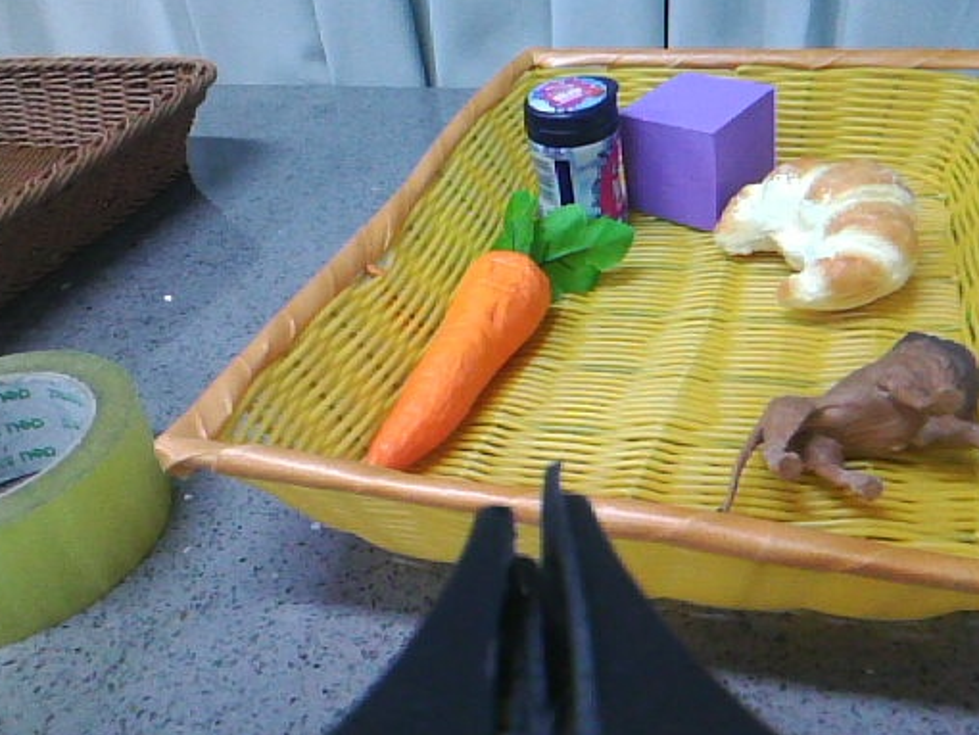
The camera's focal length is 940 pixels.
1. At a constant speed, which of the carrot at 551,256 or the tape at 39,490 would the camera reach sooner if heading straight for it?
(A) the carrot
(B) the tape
B
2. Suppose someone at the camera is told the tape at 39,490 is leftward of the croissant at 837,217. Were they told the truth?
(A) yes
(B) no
A
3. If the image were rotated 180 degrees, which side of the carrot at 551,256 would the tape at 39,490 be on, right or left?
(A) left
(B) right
B
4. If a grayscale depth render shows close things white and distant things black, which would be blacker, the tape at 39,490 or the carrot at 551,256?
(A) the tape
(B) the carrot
B
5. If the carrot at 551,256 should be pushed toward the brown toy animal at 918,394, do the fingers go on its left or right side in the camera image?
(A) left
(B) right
A
